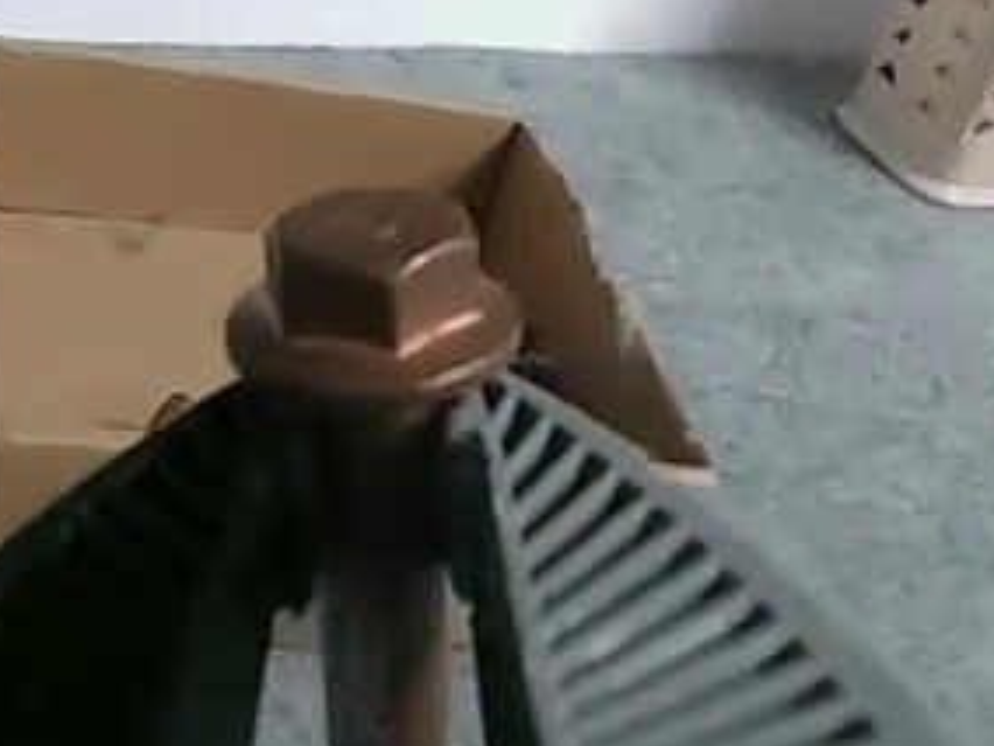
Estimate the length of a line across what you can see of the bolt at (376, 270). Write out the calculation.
Actual size ≈ 1.6 cm
Edge pixels: (376, 190), (376, 408)
Apparent size = 408 − 190 = 218 px
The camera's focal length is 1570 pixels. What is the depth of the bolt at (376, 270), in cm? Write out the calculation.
Distance = focal length × actual size / apparent size = 1570 × 1.6 / 218 = 11.5 cm
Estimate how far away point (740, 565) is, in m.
0.096
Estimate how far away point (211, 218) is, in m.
0.446
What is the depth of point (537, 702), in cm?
8.8
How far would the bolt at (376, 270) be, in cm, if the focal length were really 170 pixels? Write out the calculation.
Distance = focal length × actual size / apparent size = 170 × 1.6 / 218 = 1.2 cm
